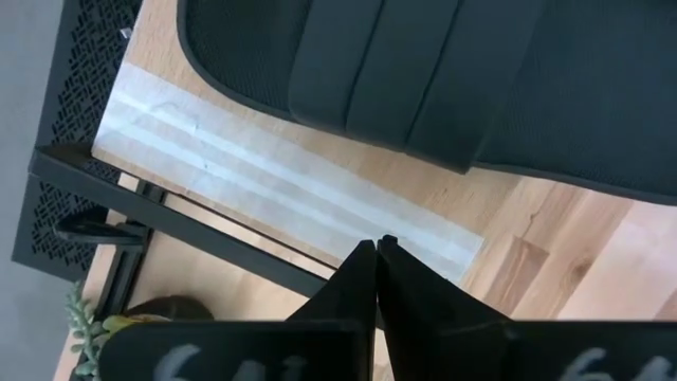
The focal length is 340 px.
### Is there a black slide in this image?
Yes

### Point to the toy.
I'd need a view that shows the toy, and this one doesn't.

